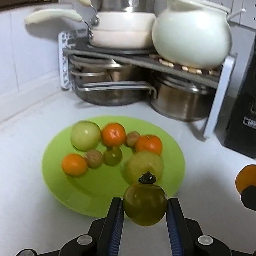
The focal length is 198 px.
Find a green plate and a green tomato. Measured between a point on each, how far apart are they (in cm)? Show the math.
Green plate: pixel (70, 195), depth ~ 23.9 cm
Green tomato: pixel (145, 206), depth ~ 11.1 cm
Difference in the image plane ~ 10.0 cm
Depth difference = 23.9 - 11.1 = 12.8 cm
Distance = sqrt(difference in the image plane**2 + depth difference**2) = sqrt(10.0**2 + 12.8**2) = 16.2 cm
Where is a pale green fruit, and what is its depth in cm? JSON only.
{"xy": [85, 136], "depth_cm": 29.6}
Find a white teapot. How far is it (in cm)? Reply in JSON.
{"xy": [192, 38], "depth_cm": 27.9}
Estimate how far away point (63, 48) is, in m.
0.409
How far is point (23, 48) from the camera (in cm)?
34.6
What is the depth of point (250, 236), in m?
0.231
